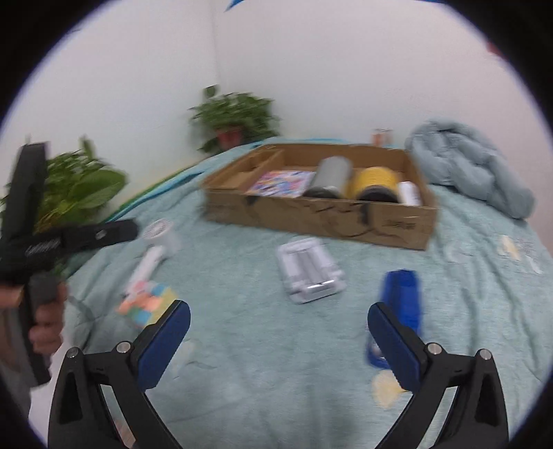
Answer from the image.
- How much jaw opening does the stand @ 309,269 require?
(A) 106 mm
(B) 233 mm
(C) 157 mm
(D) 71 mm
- (D) 71 mm
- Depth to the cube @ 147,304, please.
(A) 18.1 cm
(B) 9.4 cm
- (A) 18.1 cm
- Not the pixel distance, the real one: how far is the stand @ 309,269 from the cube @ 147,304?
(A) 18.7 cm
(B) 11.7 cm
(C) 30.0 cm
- (A) 18.7 cm
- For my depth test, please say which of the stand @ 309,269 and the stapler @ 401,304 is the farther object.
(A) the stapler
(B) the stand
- (B) the stand
